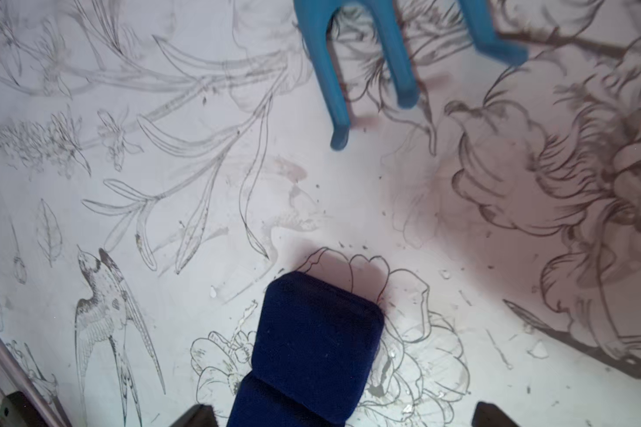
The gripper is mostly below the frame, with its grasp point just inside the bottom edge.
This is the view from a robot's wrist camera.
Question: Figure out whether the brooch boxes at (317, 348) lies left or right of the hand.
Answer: Left

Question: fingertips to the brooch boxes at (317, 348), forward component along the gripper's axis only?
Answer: About 4.0 centimeters

